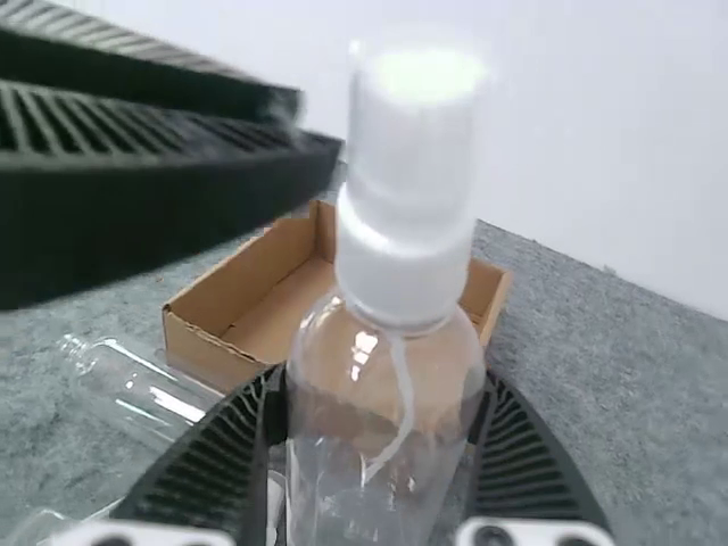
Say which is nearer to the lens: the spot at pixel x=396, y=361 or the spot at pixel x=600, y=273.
Between the spot at pixel x=600, y=273 and the spot at pixel x=396, y=361, the nearer to the camera turns out to be the spot at pixel x=396, y=361.
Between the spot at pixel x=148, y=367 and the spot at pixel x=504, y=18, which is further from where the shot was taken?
Between the spot at pixel x=504, y=18 and the spot at pixel x=148, y=367, the more distant from the lens is the spot at pixel x=504, y=18.
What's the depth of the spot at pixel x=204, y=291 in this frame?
From where the picture was taken, the spot at pixel x=204, y=291 is about 11.2 in away.
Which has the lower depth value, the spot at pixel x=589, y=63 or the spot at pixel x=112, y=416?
Looking at the spot at pixel x=589, y=63 and the spot at pixel x=112, y=416, the camera sits closer to the spot at pixel x=112, y=416.
